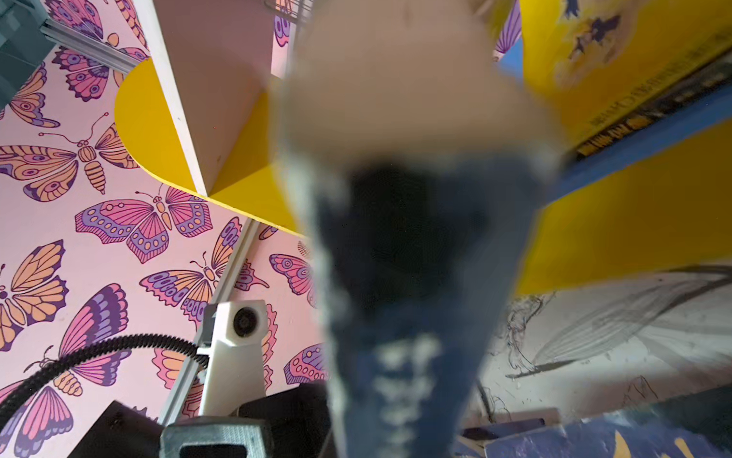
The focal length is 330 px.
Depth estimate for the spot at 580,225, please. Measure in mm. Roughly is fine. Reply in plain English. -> The spot at 580,225 appears at a camera distance of 339 millimetres.
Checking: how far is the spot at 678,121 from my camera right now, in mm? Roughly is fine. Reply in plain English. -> Along the camera's viewing axis, the spot at 678,121 is 144 millimetres out.
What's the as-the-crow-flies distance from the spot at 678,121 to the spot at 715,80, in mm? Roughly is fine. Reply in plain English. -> Measured in 3D, the distance from the spot at 678,121 to the spot at 715,80 is 21 millimetres.
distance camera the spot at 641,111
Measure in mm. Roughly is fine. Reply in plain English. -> Looking through the camera, the spot at 641,111 is about 148 millimetres away.
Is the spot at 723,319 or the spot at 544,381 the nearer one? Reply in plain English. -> Between the spot at 723,319 and the spot at 544,381, the one that comes first in depth is the spot at 723,319.
